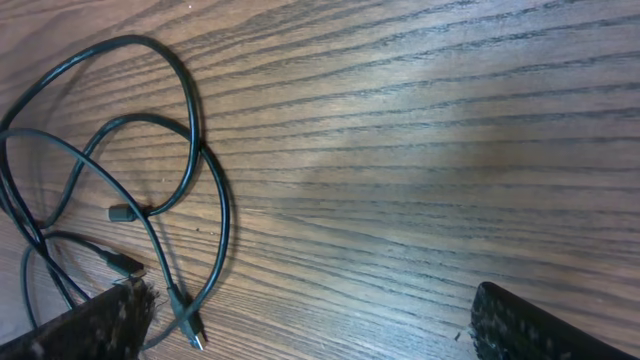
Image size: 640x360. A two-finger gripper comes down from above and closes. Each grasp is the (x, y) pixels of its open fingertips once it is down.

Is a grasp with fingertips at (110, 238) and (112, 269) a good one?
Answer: Yes

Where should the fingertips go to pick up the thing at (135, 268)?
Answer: [[113, 231], [118, 280]]

